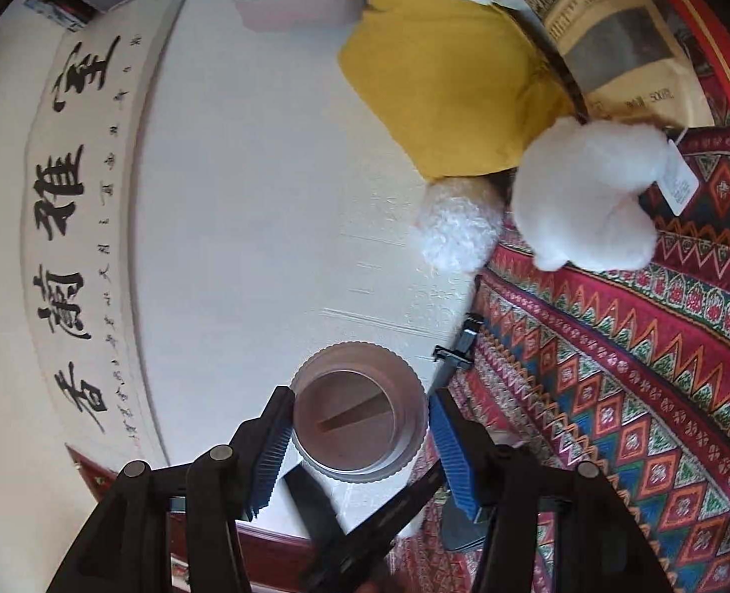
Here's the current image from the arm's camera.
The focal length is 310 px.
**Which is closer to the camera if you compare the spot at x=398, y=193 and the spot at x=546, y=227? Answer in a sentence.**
The spot at x=546, y=227 is in front.

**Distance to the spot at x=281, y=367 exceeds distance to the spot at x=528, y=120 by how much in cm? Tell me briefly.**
Roughly 41.5 centimeters farther from the camera.

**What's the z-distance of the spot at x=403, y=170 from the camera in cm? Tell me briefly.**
Depth: 57.6 centimeters.

